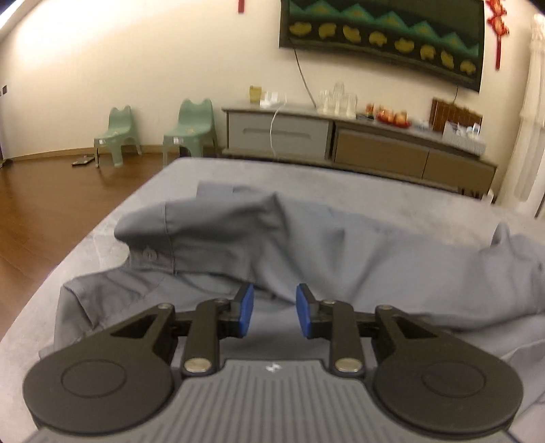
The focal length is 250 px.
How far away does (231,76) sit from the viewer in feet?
5.229

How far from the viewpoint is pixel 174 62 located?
1.571 meters

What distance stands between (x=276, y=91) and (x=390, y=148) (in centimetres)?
87.2

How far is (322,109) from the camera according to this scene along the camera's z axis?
1.431 m

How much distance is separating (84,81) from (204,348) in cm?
292.9

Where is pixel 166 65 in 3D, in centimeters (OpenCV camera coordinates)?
(-86.6, -132.7, 159.1)

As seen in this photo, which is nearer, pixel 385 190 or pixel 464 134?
pixel 385 190

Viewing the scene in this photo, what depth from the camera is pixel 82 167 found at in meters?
1.863

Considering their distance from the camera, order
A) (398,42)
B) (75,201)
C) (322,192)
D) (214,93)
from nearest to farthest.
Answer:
(322,192)
(398,42)
(75,201)
(214,93)

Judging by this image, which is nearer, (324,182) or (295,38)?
(324,182)

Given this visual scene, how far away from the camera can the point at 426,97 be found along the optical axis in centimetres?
138.0

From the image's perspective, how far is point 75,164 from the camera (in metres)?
1.888

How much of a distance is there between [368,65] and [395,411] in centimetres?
186.0

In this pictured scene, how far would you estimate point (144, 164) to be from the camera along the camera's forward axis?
72.10 inches

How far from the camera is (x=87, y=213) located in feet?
4.153

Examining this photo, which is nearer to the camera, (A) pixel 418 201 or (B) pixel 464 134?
(A) pixel 418 201

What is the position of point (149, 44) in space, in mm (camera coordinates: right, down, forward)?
(-1037, -1542, 1484)

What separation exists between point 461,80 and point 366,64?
689mm

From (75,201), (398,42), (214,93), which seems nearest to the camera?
(398,42)

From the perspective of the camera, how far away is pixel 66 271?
27.4 cm

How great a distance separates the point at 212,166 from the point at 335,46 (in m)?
1.372

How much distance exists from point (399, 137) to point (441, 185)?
424 mm

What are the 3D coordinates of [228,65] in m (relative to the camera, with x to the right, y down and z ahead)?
(-0.339, -1.207, 1.550)
